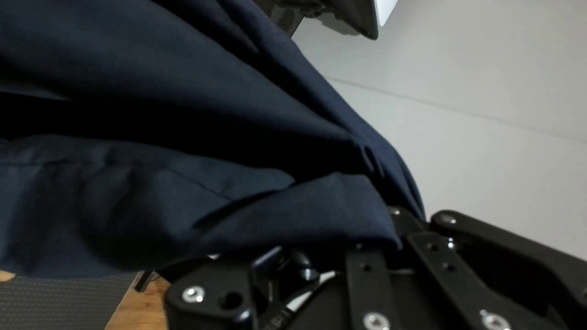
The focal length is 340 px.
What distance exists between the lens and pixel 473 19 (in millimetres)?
2179

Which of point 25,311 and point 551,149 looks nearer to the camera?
point 25,311

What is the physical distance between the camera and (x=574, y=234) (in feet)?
5.242

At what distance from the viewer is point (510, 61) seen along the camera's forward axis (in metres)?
2.000

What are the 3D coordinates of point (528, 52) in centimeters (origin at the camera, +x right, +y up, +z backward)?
(137.3, 66.5, -198.3)

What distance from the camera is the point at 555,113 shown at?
181.6 cm

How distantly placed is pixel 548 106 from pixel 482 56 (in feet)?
1.566

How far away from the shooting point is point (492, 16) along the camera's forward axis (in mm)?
2140

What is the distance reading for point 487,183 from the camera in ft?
5.937

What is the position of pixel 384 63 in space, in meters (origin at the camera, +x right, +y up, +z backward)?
(0.603, 0.696, -2.287)

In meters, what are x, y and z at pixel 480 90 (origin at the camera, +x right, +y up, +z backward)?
(1.099, 0.445, -2.000)

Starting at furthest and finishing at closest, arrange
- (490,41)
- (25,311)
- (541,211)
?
(490,41), (541,211), (25,311)

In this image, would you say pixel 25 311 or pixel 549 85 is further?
pixel 549 85

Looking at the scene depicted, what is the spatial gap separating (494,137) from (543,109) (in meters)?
0.293

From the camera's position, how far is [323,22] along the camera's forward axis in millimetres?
2589

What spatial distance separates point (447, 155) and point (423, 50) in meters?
0.757

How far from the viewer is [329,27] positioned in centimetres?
255.8

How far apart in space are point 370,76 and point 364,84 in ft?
0.234

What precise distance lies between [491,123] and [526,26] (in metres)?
0.684

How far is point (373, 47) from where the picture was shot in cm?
236.5

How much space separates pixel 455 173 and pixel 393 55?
92.2 cm

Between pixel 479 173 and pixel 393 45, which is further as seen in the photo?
pixel 393 45

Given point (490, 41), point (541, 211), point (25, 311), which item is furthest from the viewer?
point (490, 41)
